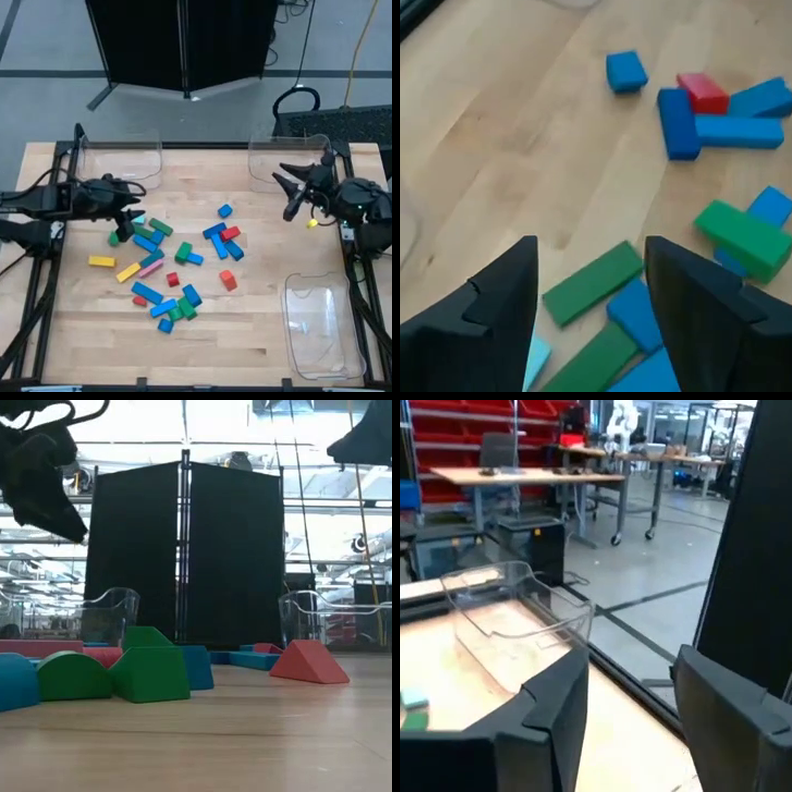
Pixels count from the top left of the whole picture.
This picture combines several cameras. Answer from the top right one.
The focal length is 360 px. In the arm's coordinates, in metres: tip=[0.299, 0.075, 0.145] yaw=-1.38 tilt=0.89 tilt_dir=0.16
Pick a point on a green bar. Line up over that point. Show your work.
Green bar: pixel (590, 283)
Going straight down, the gripper lands at: (563, 342)
Gap right in the image ≈ 0.018 m
Gap up in the image ≈ 0.036 m
Image right, in the arm's axes = (cos(yaw), sin(yaw)) = (cos(-1.38), sin(-1.38)) = (0.190, -0.982)
Image up, in the arm's axes = (-sin(yaw), cos(yaw)) = (0.982, 0.190)
Move = gap right × image right + gap up × image up = 0.018 × (0.190, -0.982) + 0.036 × (0.982, 0.190) = (0.039, -0.011) m
Goal = tip + move = (0.299, 0.075) + (0.039, -0.011) = (0.338, 0.064) m
Length of the move = √(0.039² + (-0.011)²) = 0.041 m
Lined up before the move (within 0.02 m)? 0.041 ≥ 0.02, so no
